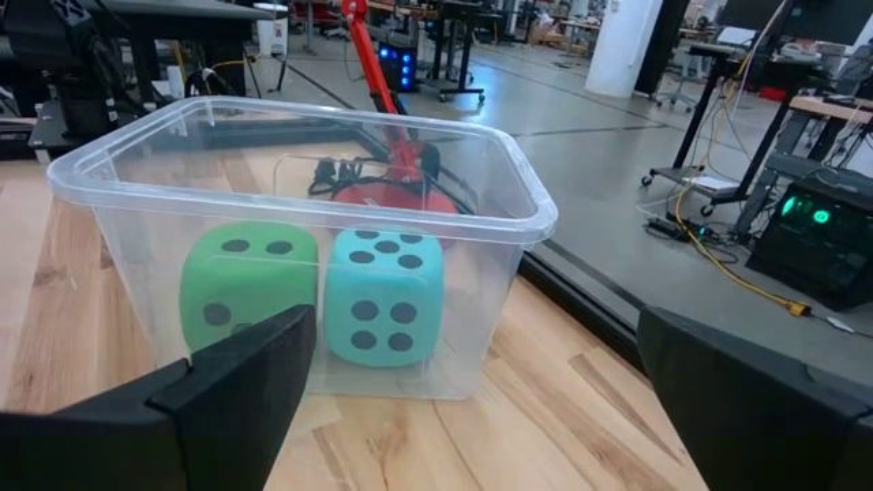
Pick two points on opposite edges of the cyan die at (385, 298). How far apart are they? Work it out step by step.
True size ≈ 6.6 cm
Edges: (325, 295), (442, 302)
Apparent size = √((442 − 325)² + (302 − 295)²) = 117 px
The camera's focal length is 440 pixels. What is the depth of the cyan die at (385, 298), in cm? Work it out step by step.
Distance from the camera = focal length × true size / apparent size = 440 × 6.6 / 117 = 24.8 cm
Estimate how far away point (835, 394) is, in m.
0.063
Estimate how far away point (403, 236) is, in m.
0.223
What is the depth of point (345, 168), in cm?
38.1
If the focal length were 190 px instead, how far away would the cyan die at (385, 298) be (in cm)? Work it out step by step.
Distance from the camera = focal length × true size / apparent size = 190 × 6.6 / 117 = 10.7 cm
